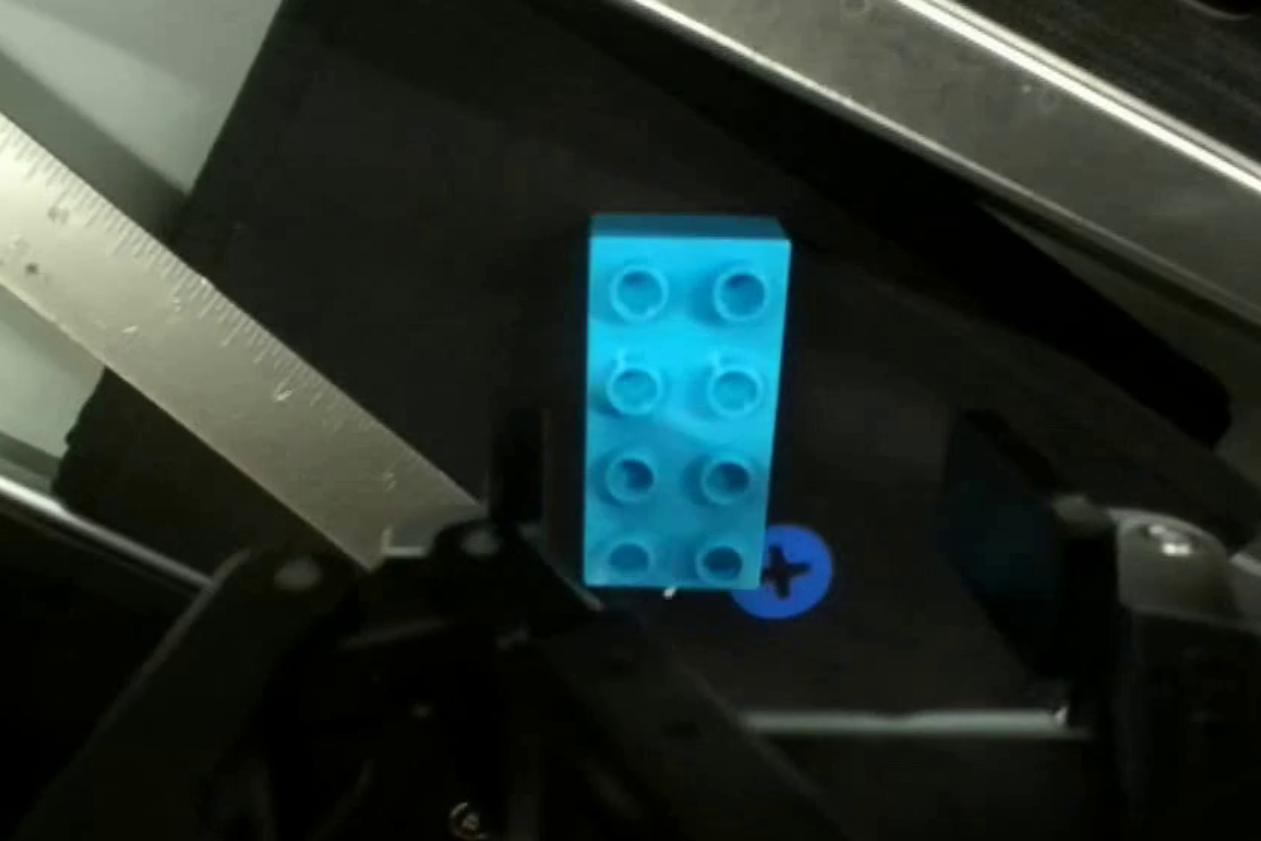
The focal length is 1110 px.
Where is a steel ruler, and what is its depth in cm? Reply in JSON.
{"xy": [39, 241], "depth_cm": 20.3}
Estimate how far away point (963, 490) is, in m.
0.180
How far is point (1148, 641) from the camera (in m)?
0.098
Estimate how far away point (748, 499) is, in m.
0.202
